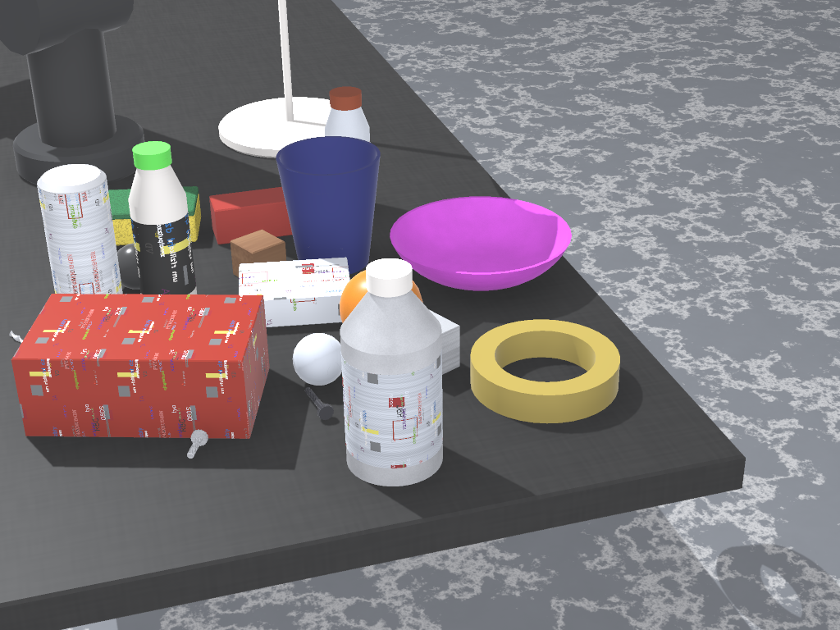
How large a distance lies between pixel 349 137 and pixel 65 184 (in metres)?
0.272

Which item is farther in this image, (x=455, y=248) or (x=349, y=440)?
(x=455, y=248)

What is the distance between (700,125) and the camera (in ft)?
11.116

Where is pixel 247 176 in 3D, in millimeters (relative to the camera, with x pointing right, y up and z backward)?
(-178, 142, -1383)

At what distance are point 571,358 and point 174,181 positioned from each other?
13.74 inches

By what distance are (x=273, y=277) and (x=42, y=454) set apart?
262mm

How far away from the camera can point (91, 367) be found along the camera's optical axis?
0.937 meters

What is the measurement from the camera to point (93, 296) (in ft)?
3.335

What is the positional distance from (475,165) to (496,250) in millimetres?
211

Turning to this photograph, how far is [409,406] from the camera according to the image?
2.885 feet

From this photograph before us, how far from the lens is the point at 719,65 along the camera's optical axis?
12.471 ft

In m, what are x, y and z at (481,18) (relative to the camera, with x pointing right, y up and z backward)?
(0.196, 0.937, -4.241)

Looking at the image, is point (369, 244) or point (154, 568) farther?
point (369, 244)

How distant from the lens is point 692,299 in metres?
2.580

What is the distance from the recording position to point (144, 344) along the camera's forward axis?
952 millimetres

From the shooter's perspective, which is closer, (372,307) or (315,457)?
(372,307)

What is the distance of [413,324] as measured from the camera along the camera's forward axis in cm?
86.5
